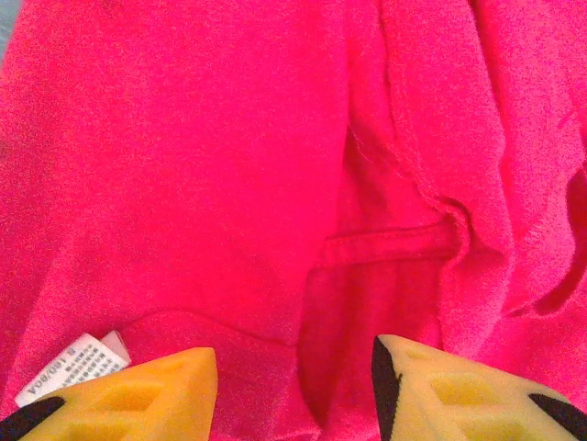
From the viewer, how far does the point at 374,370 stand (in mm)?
91

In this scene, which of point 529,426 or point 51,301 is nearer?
point 529,426

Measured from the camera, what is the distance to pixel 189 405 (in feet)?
0.238

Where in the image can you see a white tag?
(74, 363)

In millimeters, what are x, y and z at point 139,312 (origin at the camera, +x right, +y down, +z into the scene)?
(-47, 29, 114)

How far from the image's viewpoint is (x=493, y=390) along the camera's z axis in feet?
0.214

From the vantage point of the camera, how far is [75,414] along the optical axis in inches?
2.39

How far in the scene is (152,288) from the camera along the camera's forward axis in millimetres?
114

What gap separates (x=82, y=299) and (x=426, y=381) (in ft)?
0.323

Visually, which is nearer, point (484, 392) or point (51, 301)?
point (484, 392)

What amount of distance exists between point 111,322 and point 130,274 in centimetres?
1.6

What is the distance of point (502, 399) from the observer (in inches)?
2.44

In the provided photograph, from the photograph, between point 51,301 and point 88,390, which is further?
point 51,301

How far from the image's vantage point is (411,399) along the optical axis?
6.5 cm

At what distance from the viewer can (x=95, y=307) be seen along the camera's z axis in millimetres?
110

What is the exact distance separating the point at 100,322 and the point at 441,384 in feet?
0.319

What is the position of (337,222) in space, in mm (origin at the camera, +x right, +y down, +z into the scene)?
(17, 0, 126)

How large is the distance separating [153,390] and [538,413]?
6.8 centimetres
